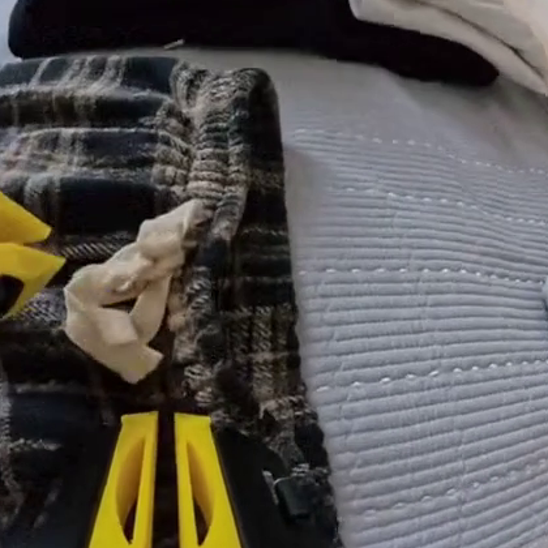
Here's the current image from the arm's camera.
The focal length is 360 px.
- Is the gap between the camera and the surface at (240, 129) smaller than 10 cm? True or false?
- false
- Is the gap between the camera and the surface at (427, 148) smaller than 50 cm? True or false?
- true
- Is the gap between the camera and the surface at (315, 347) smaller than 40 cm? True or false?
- true
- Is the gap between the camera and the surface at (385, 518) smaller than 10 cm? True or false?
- false
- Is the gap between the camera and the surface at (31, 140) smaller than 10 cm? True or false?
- false
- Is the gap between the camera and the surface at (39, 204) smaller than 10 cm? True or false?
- false
